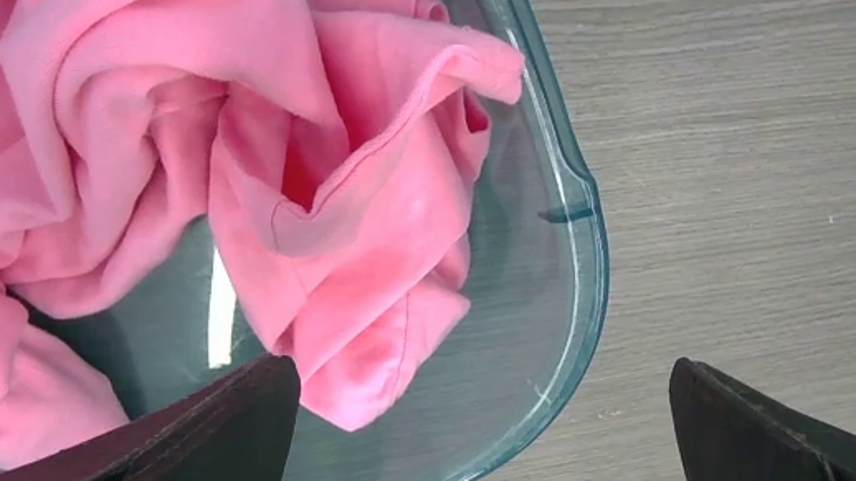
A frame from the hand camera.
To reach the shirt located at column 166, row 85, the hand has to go left.
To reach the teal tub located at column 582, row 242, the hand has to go right.
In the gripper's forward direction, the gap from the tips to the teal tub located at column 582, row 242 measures 0.062 metres.
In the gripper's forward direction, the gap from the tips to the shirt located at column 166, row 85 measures 0.066 metres.
